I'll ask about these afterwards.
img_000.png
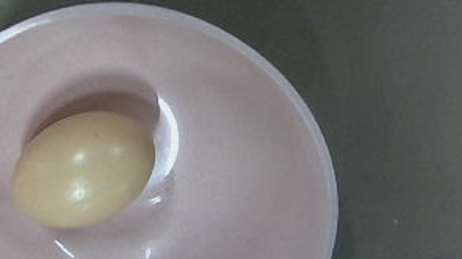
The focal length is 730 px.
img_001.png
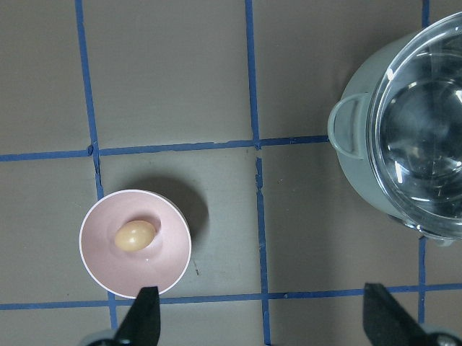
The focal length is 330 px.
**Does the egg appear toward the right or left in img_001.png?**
left

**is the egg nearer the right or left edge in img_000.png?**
left

